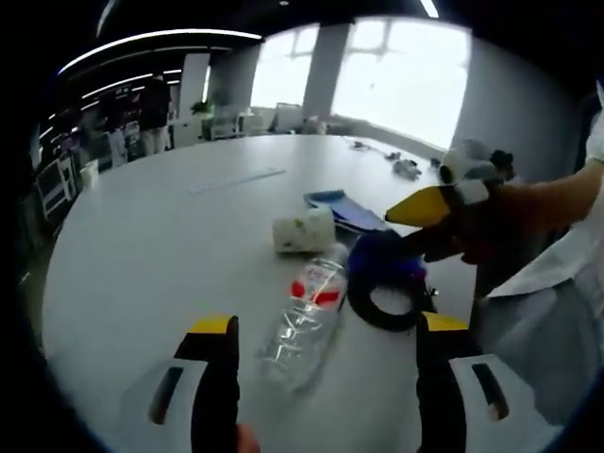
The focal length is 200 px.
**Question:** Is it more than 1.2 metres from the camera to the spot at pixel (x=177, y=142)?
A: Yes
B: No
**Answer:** A

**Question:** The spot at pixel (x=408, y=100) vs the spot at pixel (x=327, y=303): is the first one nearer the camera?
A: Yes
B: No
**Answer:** B

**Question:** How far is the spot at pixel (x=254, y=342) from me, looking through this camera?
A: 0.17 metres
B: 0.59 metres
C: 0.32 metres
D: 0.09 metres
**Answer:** A

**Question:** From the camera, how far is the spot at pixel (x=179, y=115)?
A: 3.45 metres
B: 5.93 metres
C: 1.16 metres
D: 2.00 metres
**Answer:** A

